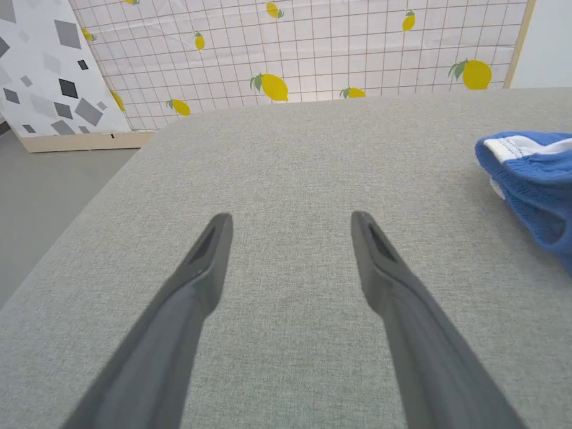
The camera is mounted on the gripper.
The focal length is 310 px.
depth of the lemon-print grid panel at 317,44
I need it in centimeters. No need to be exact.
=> Somewhere near 82 cm.
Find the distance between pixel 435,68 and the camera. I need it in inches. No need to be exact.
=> Pixel 435,68 sits about 33 in away.
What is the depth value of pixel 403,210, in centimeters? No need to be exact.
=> It's 25 cm away.
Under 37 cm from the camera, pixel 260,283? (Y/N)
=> Y.
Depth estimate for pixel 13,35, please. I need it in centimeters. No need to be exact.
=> Roughly 89 cm.
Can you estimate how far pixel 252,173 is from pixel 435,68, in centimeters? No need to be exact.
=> I'd say 78 cm.
